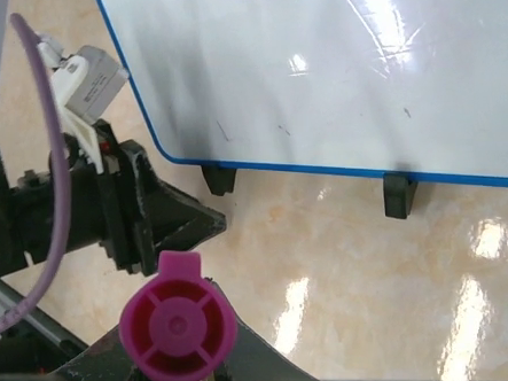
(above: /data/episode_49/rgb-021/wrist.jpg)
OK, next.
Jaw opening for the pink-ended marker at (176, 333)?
1.9 centimeters
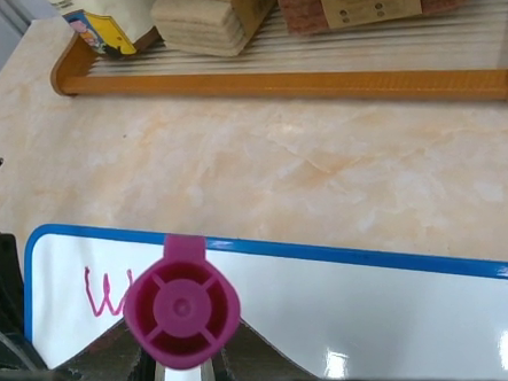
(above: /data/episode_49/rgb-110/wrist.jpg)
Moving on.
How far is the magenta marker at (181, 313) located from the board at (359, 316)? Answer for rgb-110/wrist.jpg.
12.4 centimeters
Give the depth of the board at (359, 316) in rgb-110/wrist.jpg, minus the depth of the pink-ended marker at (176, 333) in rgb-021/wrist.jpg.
10.0 centimeters
